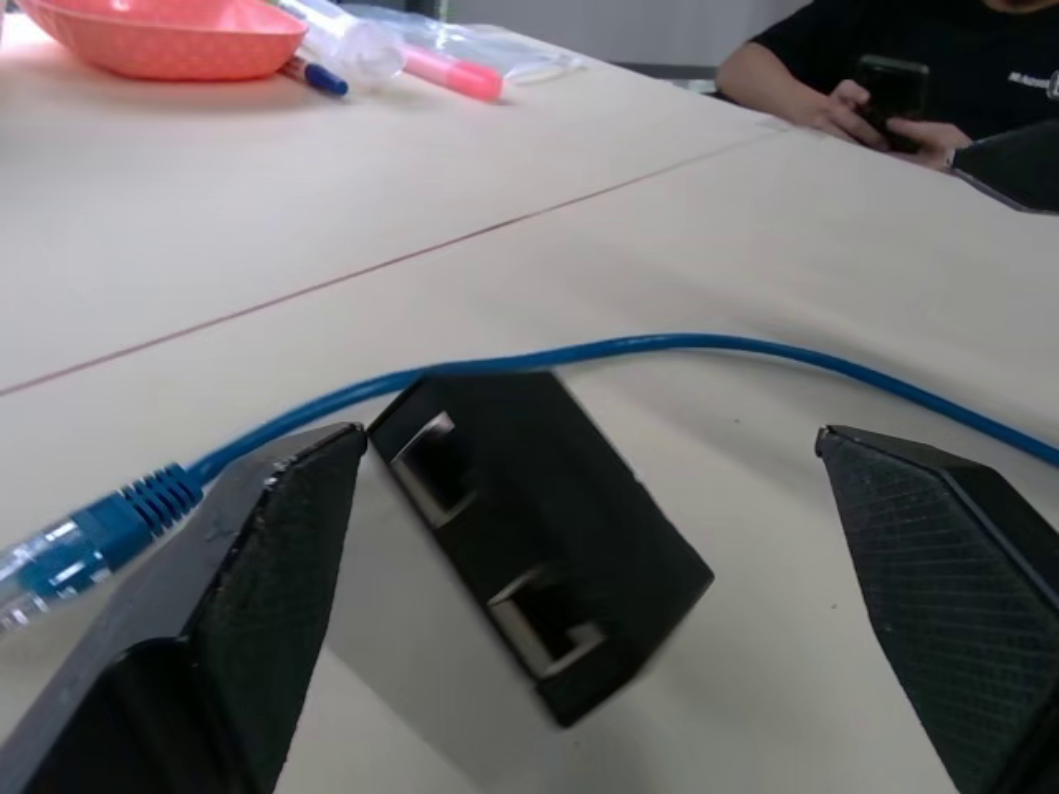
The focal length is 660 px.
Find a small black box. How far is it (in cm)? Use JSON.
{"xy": [538, 536], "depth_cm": 10.4}
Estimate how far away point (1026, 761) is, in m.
0.06
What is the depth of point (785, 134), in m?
0.61
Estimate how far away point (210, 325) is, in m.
0.20
